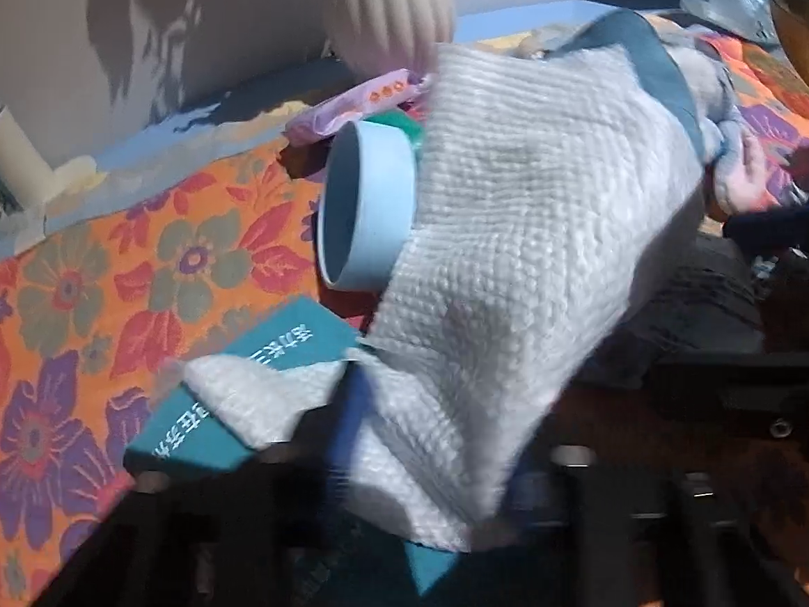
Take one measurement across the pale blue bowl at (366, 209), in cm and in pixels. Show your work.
Real size ≈ 6.0 cm
Edges: (352, 291), (381, 124)
Apparent size = √((381 - 352)² + (291 - 124)²) = 169 px
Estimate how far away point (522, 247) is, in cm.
10.7
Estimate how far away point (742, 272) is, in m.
0.10
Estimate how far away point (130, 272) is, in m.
0.21
